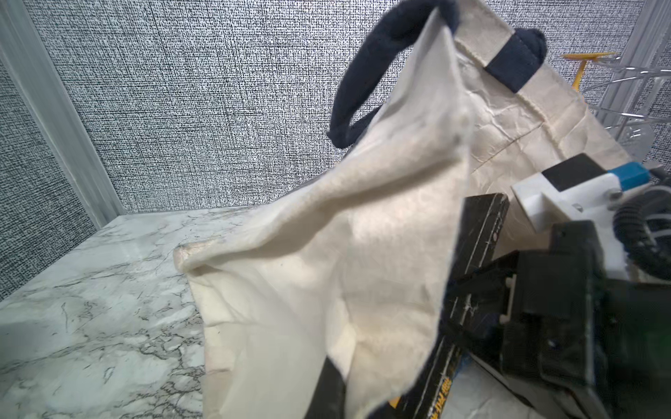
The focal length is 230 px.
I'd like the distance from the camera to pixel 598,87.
56.0 centimetres.

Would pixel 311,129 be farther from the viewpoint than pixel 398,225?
Yep.

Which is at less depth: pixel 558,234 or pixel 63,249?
Pixel 558,234.

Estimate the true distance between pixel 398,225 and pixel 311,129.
49.4 centimetres.

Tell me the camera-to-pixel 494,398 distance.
19.8 centimetres.

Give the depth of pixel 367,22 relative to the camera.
45.2 centimetres.

